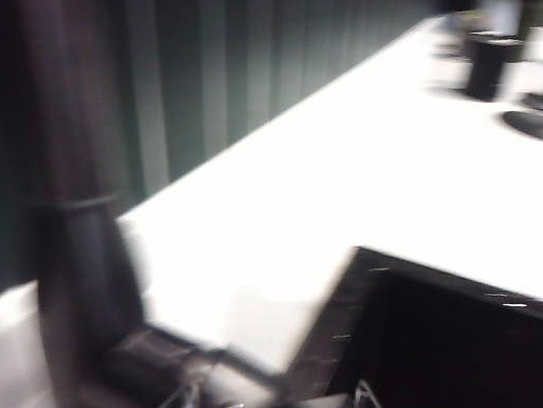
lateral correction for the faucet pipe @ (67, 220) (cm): 6.6 left
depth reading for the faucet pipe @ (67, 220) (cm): 14.1
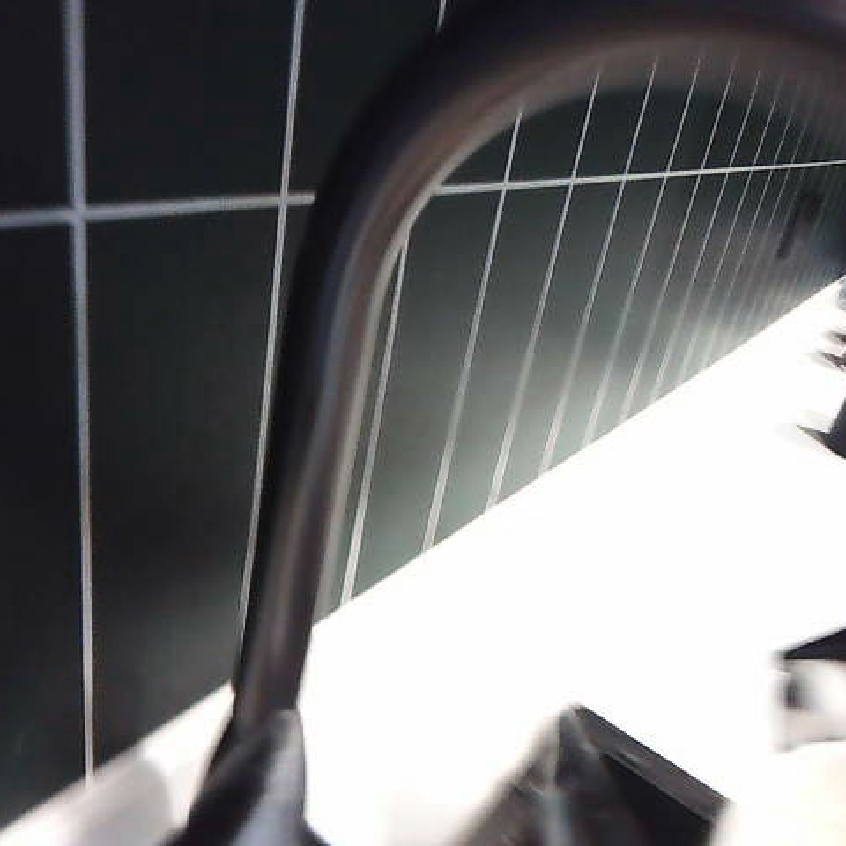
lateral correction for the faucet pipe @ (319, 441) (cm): 4.2 left
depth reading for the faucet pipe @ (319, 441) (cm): 21.9
